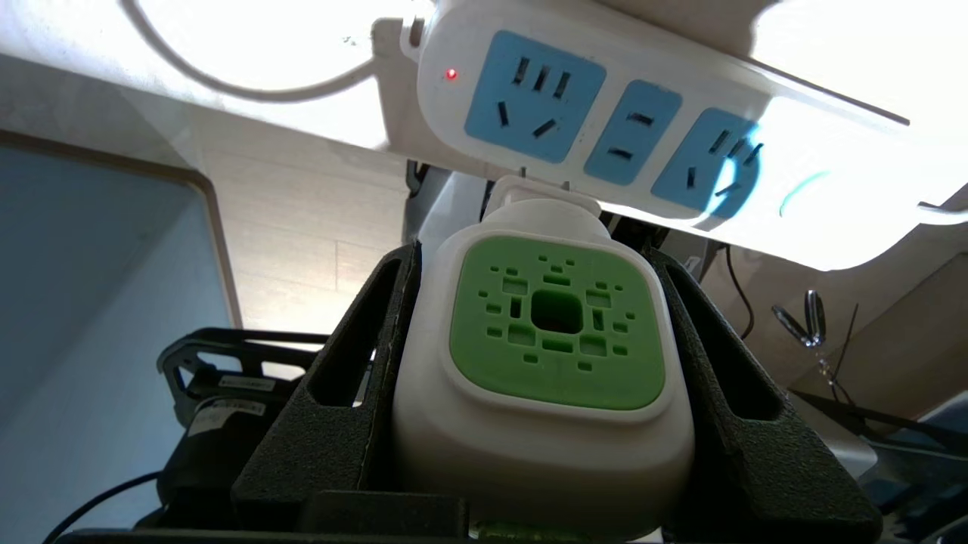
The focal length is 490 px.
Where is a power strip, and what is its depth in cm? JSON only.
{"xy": [714, 149], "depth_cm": 15.1}
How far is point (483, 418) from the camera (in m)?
0.072
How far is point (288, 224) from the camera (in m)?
1.342
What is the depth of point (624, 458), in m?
0.071
